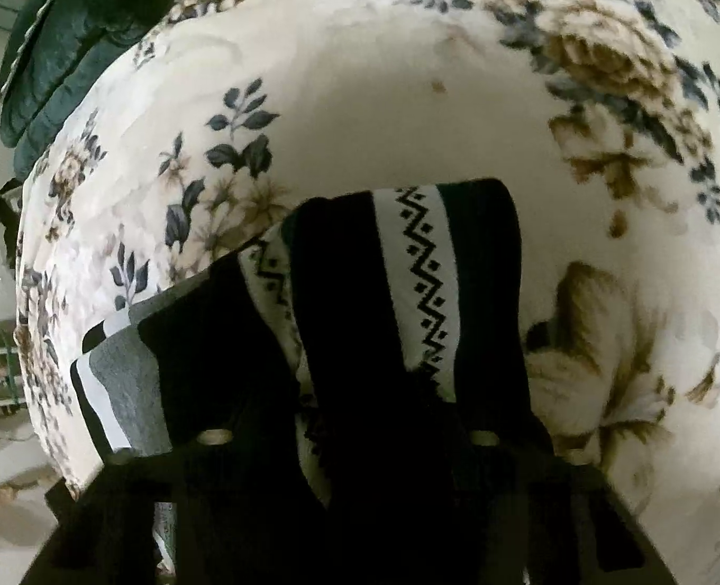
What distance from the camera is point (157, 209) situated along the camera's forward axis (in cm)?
22.3

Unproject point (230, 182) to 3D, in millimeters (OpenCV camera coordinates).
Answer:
(-87, -75, 199)

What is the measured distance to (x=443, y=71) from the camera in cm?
15.5

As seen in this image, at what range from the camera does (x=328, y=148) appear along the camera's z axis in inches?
6.97

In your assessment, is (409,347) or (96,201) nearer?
(409,347)

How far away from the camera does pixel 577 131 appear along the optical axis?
131 millimetres

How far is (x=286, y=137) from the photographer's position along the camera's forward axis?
18.6 cm

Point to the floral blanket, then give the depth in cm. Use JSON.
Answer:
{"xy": [402, 91], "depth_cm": 16.3}

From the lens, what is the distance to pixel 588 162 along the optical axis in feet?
0.426

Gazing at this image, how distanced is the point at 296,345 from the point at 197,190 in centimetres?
17.3

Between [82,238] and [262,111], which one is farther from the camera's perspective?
[82,238]

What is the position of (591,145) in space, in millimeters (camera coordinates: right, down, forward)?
(127, -79, 129)

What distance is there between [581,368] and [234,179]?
0.235 m

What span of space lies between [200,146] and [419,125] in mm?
165

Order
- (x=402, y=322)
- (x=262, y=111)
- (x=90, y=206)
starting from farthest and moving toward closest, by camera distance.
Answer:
(x=90, y=206) > (x=262, y=111) > (x=402, y=322)

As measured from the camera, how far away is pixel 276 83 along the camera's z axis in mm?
190

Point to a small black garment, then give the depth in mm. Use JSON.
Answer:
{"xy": [402, 302], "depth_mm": 97}

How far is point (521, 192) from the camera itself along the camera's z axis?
0.469ft

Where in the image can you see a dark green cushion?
[80,21]

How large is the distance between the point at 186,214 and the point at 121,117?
0.201 m
